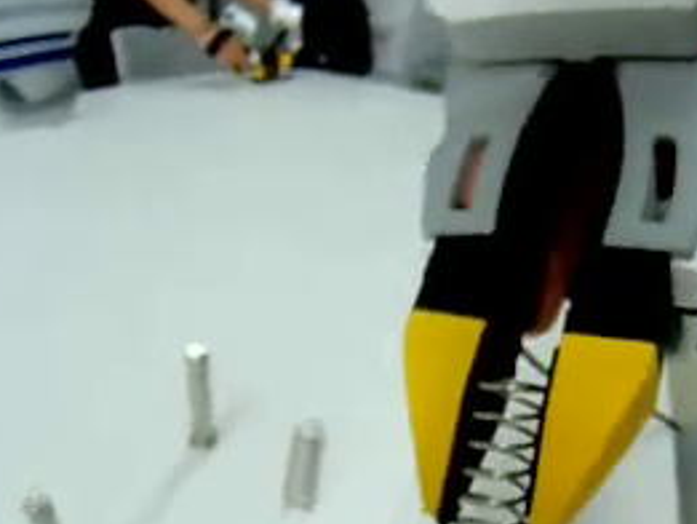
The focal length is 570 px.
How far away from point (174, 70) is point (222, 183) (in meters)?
0.934

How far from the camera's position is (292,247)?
0.524m

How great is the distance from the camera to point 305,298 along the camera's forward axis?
44.1 cm

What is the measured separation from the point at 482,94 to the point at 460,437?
97 millimetres

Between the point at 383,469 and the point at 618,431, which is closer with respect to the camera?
the point at 618,431

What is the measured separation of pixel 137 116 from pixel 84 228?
54.0 centimetres

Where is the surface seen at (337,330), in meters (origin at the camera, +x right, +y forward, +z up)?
(-0.008, 0.406, -0.049)

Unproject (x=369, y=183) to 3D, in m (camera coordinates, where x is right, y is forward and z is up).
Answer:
(0.026, 0.740, 0.103)

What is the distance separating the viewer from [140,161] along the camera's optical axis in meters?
0.726

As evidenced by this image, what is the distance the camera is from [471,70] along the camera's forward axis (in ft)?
0.536

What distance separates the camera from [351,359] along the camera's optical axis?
1.225ft

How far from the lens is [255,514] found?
24.9cm

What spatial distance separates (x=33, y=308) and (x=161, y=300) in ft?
0.338

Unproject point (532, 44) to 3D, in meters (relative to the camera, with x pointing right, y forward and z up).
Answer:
(0.048, 0.142, 0.061)

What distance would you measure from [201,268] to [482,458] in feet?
1.250

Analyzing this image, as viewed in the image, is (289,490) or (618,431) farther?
(289,490)

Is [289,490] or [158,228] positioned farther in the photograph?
[158,228]

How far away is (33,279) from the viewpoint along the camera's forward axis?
1.380 feet

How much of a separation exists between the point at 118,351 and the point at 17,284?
0.141 m

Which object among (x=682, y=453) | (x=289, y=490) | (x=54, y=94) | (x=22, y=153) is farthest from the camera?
(x=54, y=94)

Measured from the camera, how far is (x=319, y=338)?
39.2cm

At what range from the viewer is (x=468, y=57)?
16.0 centimetres

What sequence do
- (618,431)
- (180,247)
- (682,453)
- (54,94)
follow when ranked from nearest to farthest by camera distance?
1. (618,431)
2. (682,453)
3. (180,247)
4. (54,94)
